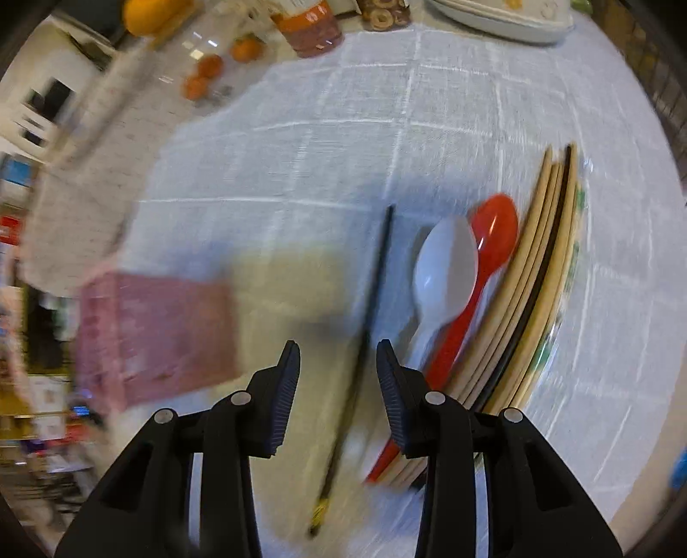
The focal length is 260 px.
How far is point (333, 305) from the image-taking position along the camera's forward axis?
0.16 meters

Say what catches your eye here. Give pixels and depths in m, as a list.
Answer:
- red spoon [493,231]: 0.119 m
- white spoon [446,274]: 0.129 m
- pink basket [155,335]: 0.112 m
- black chopstick [378,279]: 0.151 m

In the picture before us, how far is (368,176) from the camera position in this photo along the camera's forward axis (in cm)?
16.1

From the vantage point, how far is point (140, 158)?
381 millimetres

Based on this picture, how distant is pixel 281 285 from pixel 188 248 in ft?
0.36

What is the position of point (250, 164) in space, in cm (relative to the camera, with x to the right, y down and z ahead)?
(-7.4, -10.1, 19.8)

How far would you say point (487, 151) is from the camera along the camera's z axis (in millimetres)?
136

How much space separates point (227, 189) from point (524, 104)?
254 millimetres

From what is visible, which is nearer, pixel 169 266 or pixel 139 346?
pixel 139 346

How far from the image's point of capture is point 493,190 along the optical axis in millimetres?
133

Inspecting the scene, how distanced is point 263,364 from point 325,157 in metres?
0.15

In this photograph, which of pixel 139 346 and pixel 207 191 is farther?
pixel 207 191

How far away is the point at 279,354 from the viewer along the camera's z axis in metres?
0.17

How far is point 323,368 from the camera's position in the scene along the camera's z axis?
155 mm

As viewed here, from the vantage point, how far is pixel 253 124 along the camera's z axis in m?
0.21

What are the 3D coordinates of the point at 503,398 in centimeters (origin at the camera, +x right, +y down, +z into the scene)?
(8.7, 6.0, 11.0)

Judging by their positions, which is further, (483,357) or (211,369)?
(211,369)

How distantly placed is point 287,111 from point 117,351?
0.722ft
